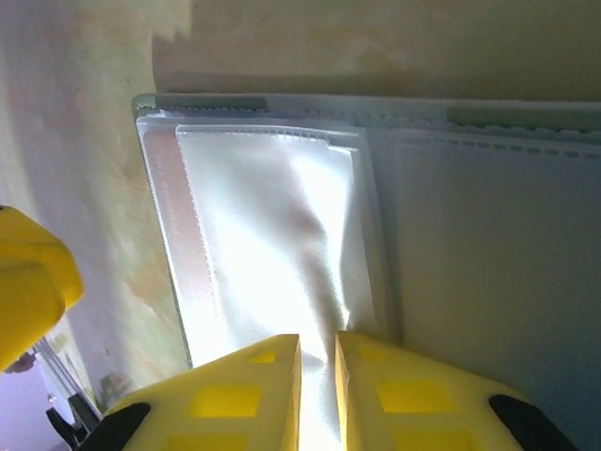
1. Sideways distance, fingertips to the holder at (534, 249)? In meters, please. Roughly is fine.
0.03 meters right.
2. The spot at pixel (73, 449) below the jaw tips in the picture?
Yes.
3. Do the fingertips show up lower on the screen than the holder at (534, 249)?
Yes.
